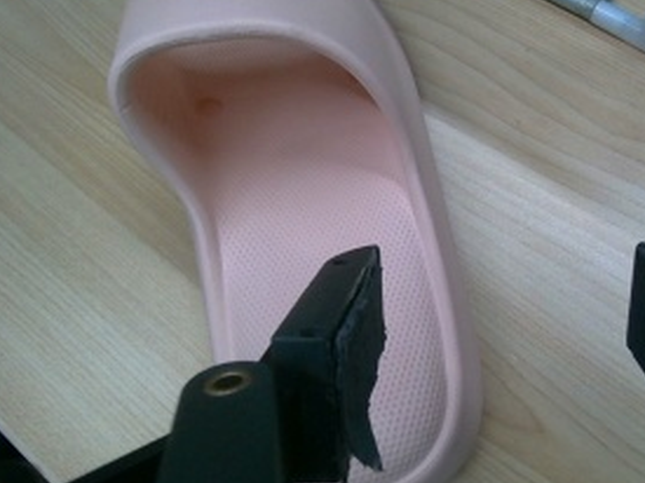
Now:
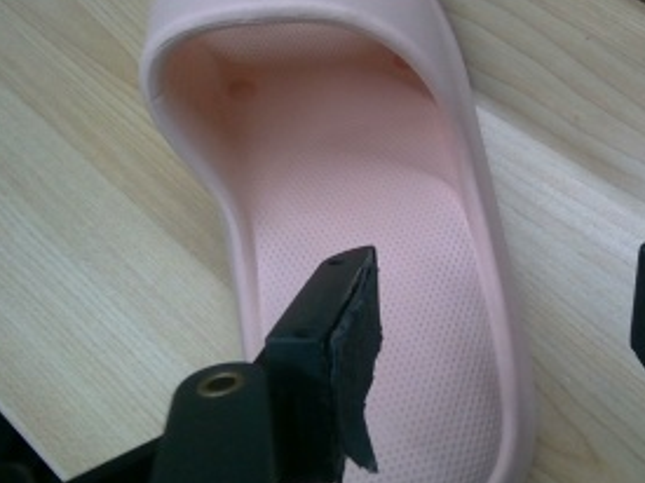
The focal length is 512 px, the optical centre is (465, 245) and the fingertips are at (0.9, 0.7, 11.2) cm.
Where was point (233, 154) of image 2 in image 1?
[199, 162]
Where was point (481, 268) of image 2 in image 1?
[427, 258]
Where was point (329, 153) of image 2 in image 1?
[288, 160]
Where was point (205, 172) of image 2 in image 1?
[173, 179]
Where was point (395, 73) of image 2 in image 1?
[343, 85]
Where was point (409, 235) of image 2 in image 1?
[360, 228]
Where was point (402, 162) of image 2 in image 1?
[354, 165]
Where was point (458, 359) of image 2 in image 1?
[402, 342]
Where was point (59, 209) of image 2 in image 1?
[39, 223]
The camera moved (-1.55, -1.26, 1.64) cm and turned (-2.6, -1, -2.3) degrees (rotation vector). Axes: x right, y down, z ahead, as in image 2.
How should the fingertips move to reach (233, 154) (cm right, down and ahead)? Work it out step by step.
In image 1: (199, 162)
Lens distortion: small
Without the rotation = (199, 162) rotated by (2.6, 1, 2.3) degrees = (212, 128)
Shift in y = 128 − 154 = -26 px
Pixels from centre = 128 − 245 = -117 px
Depth = (focal length × move down − pixels from centre × move ahead) ÷ shift = (512 × (-1.26) − (-117) × 1.64) ÷ (-26) = (-645.12 − (-191.88)) ÷ (-26) = -453.24 ÷ (-26) = 17.4 cm
Right of the camera = (x − centre x) × depth ÷ focal length = (233 − 465) × 17.4 ÷ 512 = -7.9 cm
Down from the camera = (y − centre y) × depth ÷ focal length = (154 − 245) × 17.4 ÷ 512 = -3.1 cm
From the fingertips = (right, down, depth) − fingertips = (-7.9, -3.1, 17.4) − (0.9, 0.7, 11.2) = (-8.8, -3.8, 6.2) cm
Would closing now pinch that exact spot? no
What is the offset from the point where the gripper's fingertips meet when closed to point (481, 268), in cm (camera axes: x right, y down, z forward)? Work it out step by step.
In image 1: (427, 258)
Lens distortion: small
Without the rotation = (427, 258) rotated by (2.6, 1, 2.3) degrees = (436, 233)
Shift in x = 436 − 481 = -45 px
Pixels from centre = 436 − 465 = -29 px
Depth = (focal length × move right − pixels from centre × move ahead) ÷ shift = (512 × (-1.55) − (-29) × 1.64) ÷ (-45) = (-793.6 − (-47.56)) ÷ (-45) = -746.04 ÷ (-45) = 16.6 cm
Right of the camera = (x − centre x) × depth ÷ focal length = (481 − 465) × 16.6 ÷ 512 = 0.5 cm
Down from the camera = (y − centre y) × depth ÷ focal length = (268 − 245) × 16.6 ÷ 512 = 0.7 cm
From the fingertips = (right, down, depth) − fingertips = (0.5, 0.7, 16.6) − (0.9, 0.7, 11.2) = (-0.4, 0.0, 5.4) cm
Would closing now pinch that exact spot? no
